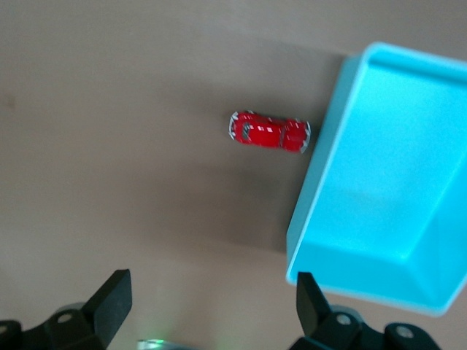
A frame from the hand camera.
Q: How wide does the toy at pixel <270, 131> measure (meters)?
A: 0.045 meters
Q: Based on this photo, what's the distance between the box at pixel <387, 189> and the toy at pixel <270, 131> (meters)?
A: 0.220 meters
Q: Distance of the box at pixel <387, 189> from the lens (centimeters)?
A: 45.1 centimeters
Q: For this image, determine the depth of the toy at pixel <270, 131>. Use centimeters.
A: 39.3 centimeters
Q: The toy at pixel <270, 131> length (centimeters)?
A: 11.8 centimeters
